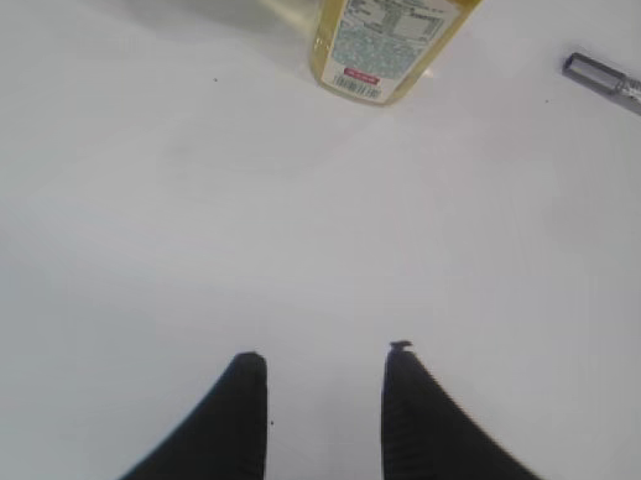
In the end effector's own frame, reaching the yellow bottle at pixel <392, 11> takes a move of 0.027 m right, 0.069 m up and 0.151 m forward.
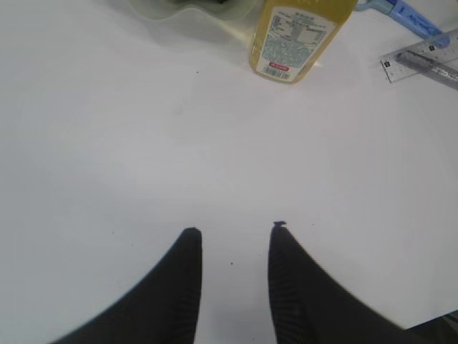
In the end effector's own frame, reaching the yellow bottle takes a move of 0.044 m right, 0.070 m up and 0.162 m forward.
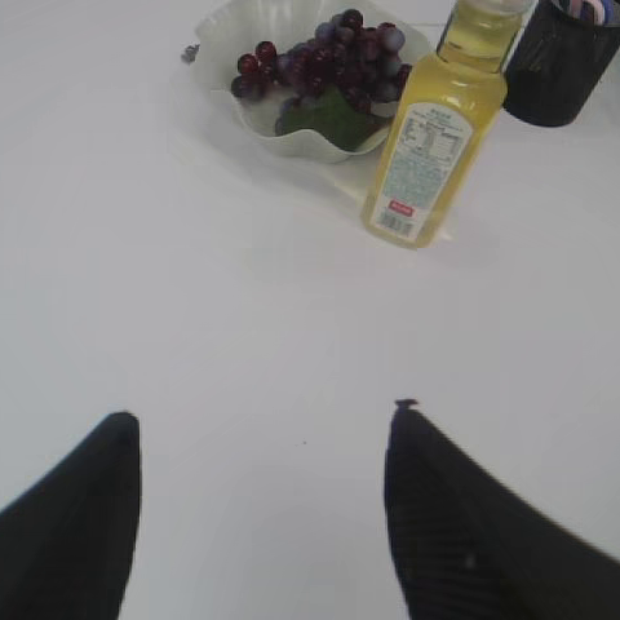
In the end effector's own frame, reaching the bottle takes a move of 0.118 m right, 0.047 m up and 0.300 m forward.
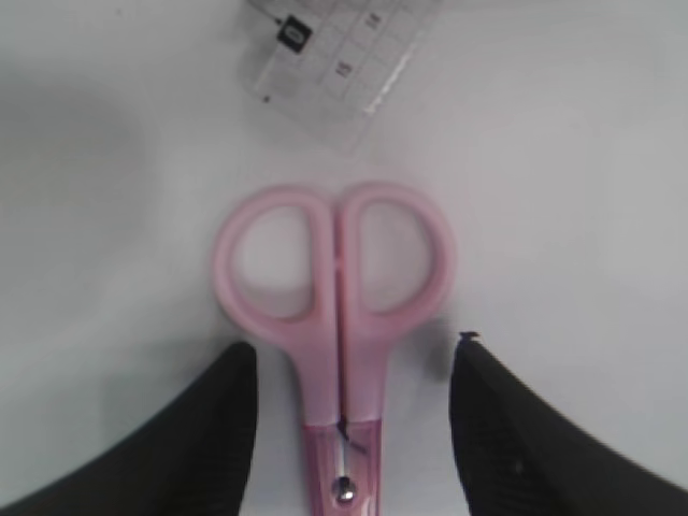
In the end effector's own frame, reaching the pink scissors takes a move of 0.004 m left, 0.008 m up and 0.001 m forward.
